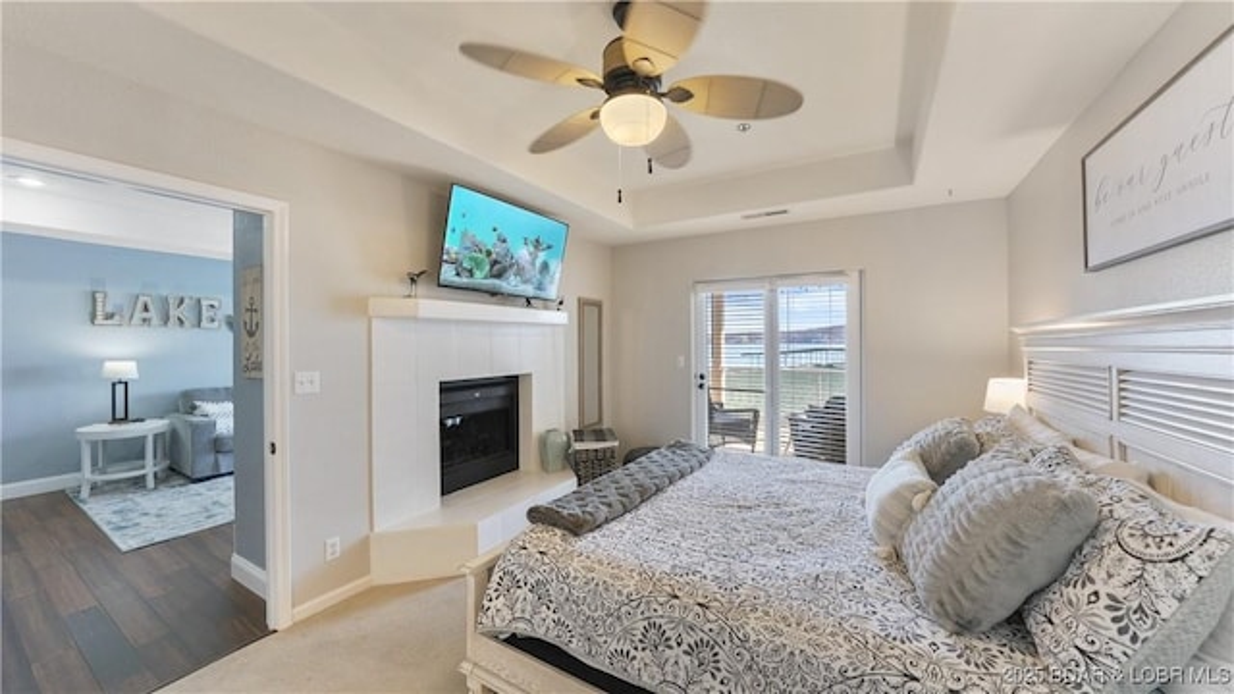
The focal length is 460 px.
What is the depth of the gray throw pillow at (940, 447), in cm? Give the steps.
Edge pixels: (889, 459), (981, 443)
Physical span ≈ 39.8 cm
Span in the image = sqrt((981 - 889)^2 + (459 - 443)^2) = 93 px
Distance = focal length * physical span / span in the image = 460 * 39.8 / 93 = 196.9 cm
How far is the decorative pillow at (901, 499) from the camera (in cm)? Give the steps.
Edge pixels: (920, 457), (873, 538)
Physical span ≈ 32.2 cm
Span in the image = sqrt((920 - 873)^2 + (538 - 457)^2) = 94 px
Distance = focal length * physical span / span in the image = 460 * 32.2 / 94 = 157.6 cm
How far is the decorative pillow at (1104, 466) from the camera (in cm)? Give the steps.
Edge pixels: (1074, 454), (1149, 478)
Physical span ≈ 24.8 cm
Span in the image = sqrt((1149 - 1074)^2 + (478 - 454)^2) = 79 px
Distance = focal length * physical span / span in the image = 460 * 24.8 / 79 = 144.4 cm
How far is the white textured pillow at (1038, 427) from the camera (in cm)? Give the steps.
Edge pixels: (1011, 407), (1068, 446)
Physical span ≈ 30.6 cm
Span in the image = sqrt((1068 - 1011)^2 + (446 - 407)^2) = 69 px
Distance = focal length * physical span / span in the image = 460 * 30.6 / 69 = 204.0 cm
